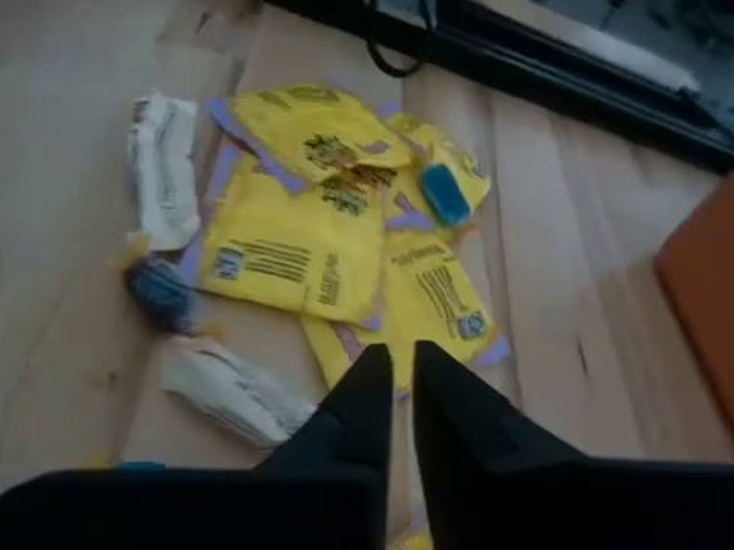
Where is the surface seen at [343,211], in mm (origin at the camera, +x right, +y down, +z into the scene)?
(-10, -27, 213)

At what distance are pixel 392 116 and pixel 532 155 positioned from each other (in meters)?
0.10

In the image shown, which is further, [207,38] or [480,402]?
[207,38]

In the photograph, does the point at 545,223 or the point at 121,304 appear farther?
the point at 545,223

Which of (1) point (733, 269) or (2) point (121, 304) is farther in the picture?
(1) point (733, 269)

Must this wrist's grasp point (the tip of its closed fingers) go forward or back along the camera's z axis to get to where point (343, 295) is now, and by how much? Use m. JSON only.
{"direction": "forward", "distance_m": 0.080}

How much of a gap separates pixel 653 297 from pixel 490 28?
0.23 meters

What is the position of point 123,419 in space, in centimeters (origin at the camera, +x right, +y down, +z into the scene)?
(-7.4, 4.4, 14.6)

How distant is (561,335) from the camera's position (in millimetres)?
240

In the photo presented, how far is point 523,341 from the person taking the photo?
22.8cm

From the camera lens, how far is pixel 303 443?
6.3 cm

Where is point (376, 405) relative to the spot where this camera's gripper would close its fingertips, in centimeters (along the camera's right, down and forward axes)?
(-0.3, 0.0, -3.5)

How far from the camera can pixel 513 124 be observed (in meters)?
0.34

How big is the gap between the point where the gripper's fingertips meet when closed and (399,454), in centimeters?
7.8

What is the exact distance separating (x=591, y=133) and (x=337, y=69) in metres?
0.20

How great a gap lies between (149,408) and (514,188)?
0.23 metres

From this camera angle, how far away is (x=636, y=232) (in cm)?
31.7

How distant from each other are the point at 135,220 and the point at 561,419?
0.19 meters

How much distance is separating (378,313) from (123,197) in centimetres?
11.0

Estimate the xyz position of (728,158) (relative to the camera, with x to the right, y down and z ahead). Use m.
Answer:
(0.283, -0.092, 0.402)

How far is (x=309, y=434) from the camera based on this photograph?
6.6 centimetres

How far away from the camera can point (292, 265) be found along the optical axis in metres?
0.19

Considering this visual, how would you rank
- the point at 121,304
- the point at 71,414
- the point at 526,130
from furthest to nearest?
1. the point at 526,130
2. the point at 121,304
3. the point at 71,414

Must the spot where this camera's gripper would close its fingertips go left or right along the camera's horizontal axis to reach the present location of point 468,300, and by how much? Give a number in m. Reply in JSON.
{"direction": "right", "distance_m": 0.038}

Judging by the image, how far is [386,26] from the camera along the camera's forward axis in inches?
12.55

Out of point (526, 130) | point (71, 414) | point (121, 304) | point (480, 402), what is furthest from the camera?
point (526, 130)

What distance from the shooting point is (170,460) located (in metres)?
0.14
